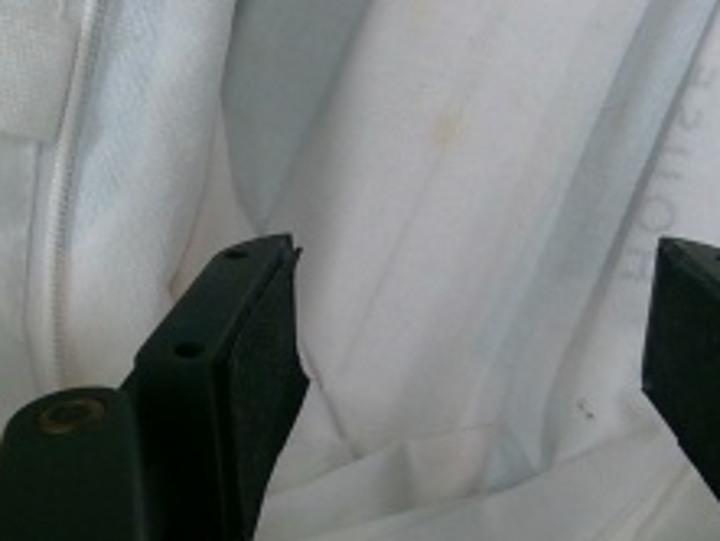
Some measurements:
delta depth the spot at [320, 454] vs the spot at [513, 497], in meters?

0.026 m

For the log: distance between the spot at [470, 513] and the spot at [320, 454], in meters?

0.043 m

does the camera sit more than 0.3 m from the spot at [630, 83]
Yes or no?

No

i need the depth for the spot at [63, 307]
Answer in meters.

0.157 m

Tell me the distance between the camera and the spot at [470, 513]. Answer in meters.

0.156 m

